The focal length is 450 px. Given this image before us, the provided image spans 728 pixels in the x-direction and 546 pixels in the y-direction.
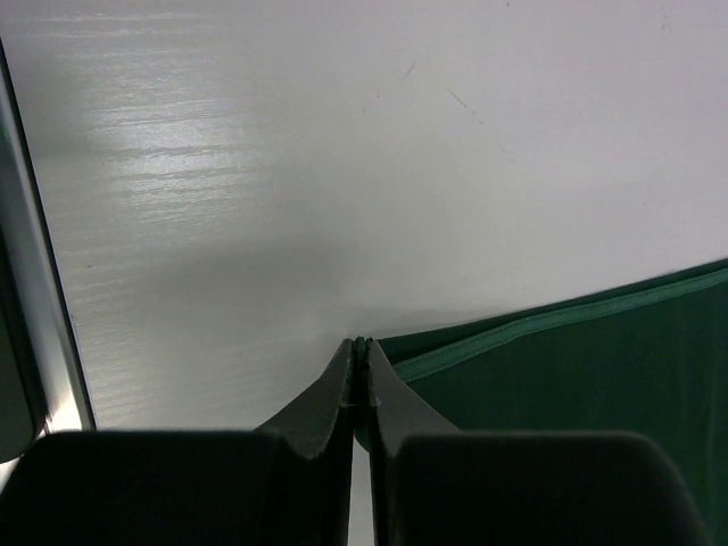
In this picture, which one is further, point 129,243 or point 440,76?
point 440,76

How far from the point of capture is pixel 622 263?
0.22 metres

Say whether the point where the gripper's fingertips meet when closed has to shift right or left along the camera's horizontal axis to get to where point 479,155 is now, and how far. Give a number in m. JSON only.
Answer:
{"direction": "right", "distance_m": 0.052}

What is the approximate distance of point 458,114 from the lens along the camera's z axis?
18.2 cm

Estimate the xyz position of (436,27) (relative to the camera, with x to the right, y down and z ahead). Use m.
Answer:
(0.029, -0.097, 0.175)

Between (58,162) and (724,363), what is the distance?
13.33 inches

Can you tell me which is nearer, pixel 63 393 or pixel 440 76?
pixel 63 393

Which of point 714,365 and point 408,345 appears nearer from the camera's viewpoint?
point 408,345

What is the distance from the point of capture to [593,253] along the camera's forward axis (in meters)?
0.21

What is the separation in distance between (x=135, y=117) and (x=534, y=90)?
0.16 metres

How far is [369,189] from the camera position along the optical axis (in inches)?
6.78

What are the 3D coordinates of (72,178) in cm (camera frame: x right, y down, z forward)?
(-9.0, -3.0, 13.7)

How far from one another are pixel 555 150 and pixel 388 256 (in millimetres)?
94

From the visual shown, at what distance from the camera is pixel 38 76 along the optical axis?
13.1 centimetres

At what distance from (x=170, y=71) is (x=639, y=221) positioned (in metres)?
0.22

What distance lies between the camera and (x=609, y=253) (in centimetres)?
21.9

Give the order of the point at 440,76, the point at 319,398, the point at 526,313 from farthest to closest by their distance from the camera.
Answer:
the point at 526,313
the point at 440,76
the point at 319,398

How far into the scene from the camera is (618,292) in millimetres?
219

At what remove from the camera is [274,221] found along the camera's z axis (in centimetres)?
16.1

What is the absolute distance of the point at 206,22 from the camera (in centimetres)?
14.6

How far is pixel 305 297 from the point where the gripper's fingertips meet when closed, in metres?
0.03

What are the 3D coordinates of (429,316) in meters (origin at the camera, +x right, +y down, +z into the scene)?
(0.028, 0.018, 0.188)

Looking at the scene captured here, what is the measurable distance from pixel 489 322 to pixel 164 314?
0.430 ft

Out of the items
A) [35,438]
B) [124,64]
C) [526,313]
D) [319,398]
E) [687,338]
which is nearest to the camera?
[35,438]

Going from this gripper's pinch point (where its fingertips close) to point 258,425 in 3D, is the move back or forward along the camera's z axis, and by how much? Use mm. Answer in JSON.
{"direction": "back", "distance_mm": 77}

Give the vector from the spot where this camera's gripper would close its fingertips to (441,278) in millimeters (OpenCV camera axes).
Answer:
(36, -19, 38)

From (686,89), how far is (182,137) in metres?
0.24
